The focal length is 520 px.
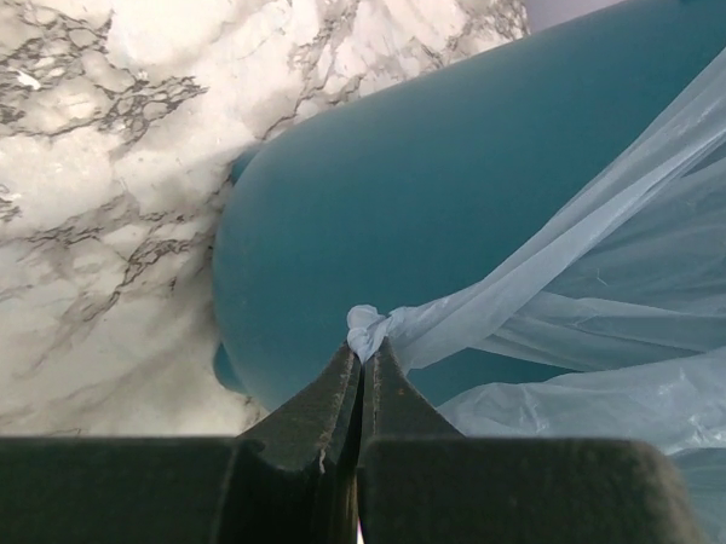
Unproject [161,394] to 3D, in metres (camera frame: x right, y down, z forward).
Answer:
(-0.106, 0.065, 0.280)

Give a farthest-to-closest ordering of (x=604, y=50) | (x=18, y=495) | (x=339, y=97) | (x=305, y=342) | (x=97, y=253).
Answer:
1. (x=339, y=97)
2. (x=97, y=253)
3. (x=305, y=342)
4. (x=604, y=50)
5. (x=18, y=495)

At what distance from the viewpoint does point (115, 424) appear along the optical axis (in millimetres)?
261

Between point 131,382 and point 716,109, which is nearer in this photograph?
point 716,109

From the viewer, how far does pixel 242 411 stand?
12.59 inches

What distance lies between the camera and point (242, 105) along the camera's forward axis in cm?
32.7

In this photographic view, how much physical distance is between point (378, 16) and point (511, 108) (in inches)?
12.33

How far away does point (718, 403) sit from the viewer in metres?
0.12

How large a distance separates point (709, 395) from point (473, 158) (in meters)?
0.10

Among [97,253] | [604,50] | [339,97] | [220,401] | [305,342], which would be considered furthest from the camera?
[339,97]

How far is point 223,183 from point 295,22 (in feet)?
0.44

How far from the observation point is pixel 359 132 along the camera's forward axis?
225mm

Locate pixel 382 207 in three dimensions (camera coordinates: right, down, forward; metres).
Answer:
(0.008, -0.024, 0.196)

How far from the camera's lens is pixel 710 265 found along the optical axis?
0.408 feet

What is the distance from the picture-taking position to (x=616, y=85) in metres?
0.14

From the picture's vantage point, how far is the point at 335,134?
0.775 feet

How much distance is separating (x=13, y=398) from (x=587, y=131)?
24.7cm

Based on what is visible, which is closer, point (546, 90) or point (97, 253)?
point (546, 90)

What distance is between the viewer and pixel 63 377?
0.801ft

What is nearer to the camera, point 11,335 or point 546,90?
point 546,90

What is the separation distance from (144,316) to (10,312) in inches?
2.33

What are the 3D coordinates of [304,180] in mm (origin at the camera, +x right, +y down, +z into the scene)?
(-25, -40, 233)
